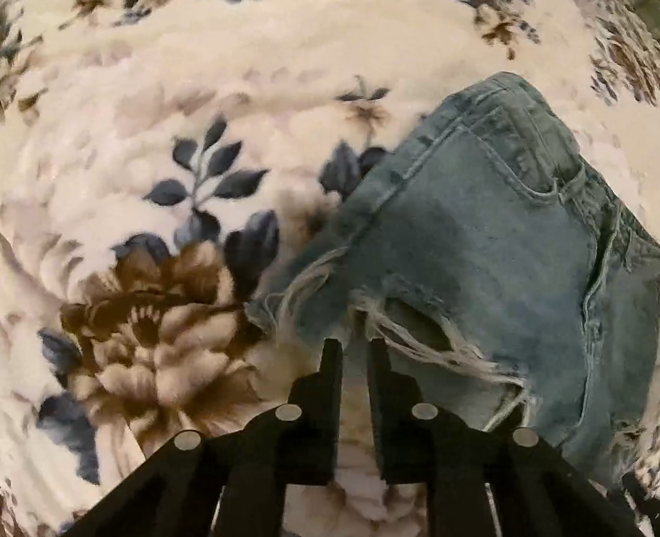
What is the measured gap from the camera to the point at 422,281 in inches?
5.94

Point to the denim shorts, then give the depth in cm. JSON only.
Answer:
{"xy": [498, 241], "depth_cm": 16.2}

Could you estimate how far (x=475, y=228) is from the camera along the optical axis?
0.525ft

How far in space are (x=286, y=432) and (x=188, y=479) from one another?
0.085ft

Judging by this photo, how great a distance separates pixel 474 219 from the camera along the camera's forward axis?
0.526ft

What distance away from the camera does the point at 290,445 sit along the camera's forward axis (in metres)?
0.069

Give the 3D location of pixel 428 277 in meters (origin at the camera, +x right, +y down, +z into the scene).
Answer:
(0.047, 0.004, 0.152)

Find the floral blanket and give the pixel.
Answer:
(134, 86)

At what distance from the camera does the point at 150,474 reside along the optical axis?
5.3cm

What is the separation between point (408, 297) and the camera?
0.147 metres

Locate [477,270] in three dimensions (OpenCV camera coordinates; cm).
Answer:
(7.6, 0.1, 15.8)

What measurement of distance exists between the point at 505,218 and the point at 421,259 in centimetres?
6.2

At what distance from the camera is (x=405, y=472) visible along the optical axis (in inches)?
2.45

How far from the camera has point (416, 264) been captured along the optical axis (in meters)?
0.151

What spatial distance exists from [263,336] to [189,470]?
0.082 meters
